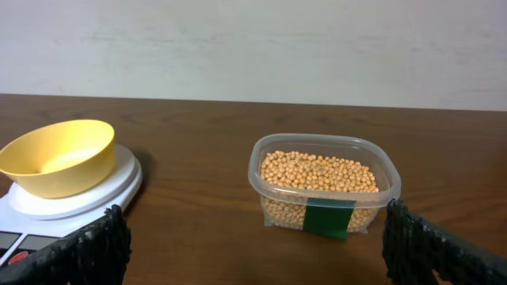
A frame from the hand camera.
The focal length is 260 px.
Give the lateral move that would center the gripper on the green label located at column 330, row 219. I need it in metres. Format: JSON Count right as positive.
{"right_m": 0.083}
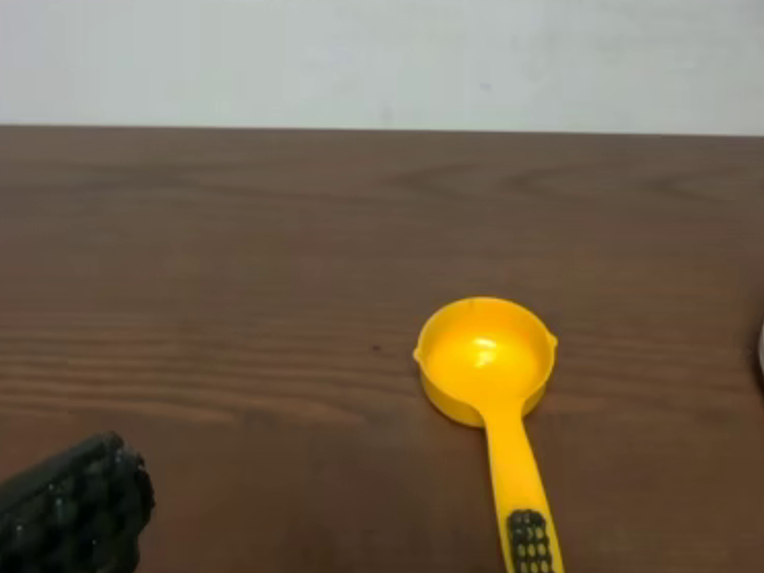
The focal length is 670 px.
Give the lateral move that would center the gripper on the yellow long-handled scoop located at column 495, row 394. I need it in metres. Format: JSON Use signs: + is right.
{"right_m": 0.014}
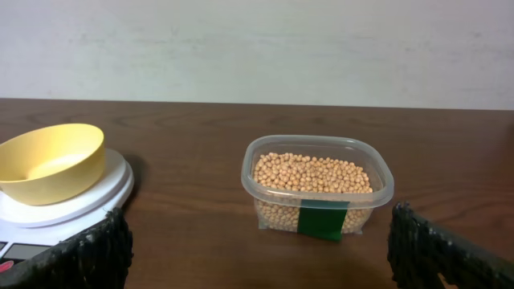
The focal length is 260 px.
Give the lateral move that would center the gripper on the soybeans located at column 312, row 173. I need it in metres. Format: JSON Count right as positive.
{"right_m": 0.066}
